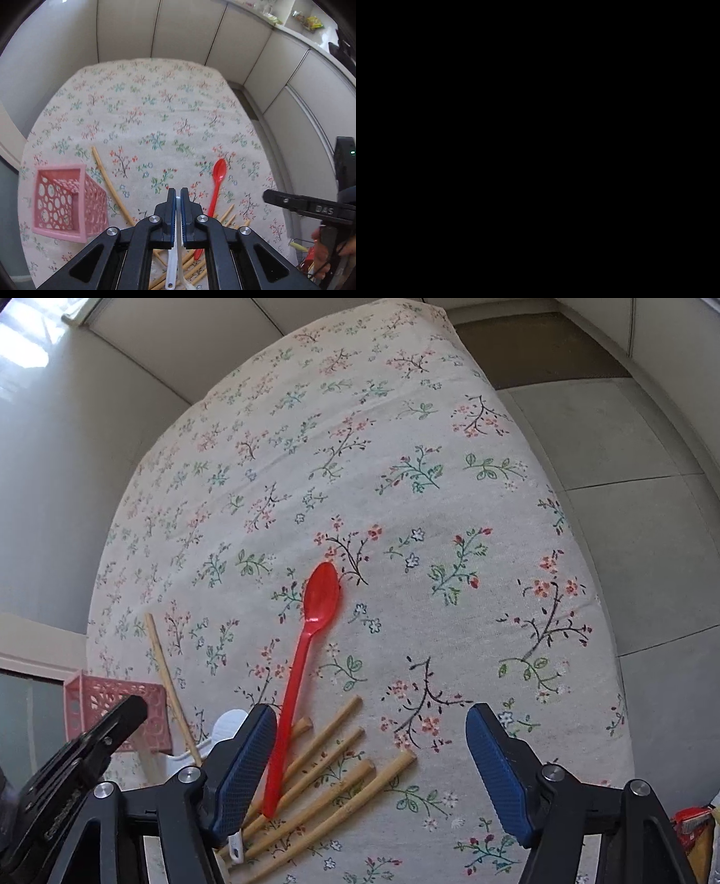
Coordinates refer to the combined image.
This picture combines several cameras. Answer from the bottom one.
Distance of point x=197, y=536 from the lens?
Approximately 32.9cm
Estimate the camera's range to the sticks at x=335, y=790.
Approximately 17.9cm
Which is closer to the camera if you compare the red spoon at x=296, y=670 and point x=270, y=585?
The red spoon at x=296, y=670
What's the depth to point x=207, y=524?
Approximately 32.6cm
